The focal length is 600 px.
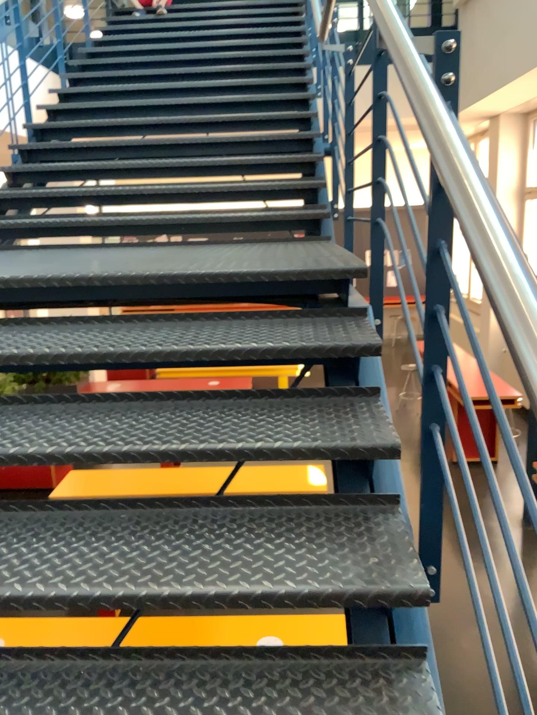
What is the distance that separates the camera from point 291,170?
12.8 feet

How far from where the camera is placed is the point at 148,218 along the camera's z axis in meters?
3.44

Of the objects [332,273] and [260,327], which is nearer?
[260,327]

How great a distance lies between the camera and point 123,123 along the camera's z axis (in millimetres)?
4504

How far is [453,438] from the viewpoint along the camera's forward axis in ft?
3.91

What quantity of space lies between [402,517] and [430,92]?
920 millimetres

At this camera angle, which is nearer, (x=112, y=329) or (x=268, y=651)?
(x=268, y=651)

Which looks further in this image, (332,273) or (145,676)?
(332,273)

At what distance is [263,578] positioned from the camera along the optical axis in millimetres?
1143

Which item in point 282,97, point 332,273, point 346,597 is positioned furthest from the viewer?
point 282,97

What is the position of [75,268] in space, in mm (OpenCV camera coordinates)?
(-643, -273, 2012)

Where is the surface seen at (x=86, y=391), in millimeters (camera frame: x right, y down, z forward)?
(-521, 119, 1731)

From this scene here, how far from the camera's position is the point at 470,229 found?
0.61 meters

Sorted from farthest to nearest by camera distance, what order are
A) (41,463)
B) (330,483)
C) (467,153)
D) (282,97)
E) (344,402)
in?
(282,97), (344,402), (330,483), (41,463), (467,153)

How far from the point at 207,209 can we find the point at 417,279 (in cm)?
228

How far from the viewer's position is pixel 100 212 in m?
3.57

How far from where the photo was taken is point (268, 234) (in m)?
3.37

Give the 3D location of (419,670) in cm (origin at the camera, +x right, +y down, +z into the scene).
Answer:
(28, 60, 112)

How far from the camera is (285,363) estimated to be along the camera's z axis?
1760 millimetres

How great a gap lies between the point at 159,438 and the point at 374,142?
131 centimetres

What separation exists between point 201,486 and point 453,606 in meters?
3.05

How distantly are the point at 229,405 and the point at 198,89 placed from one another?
13.5 feet

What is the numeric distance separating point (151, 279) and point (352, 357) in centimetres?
69
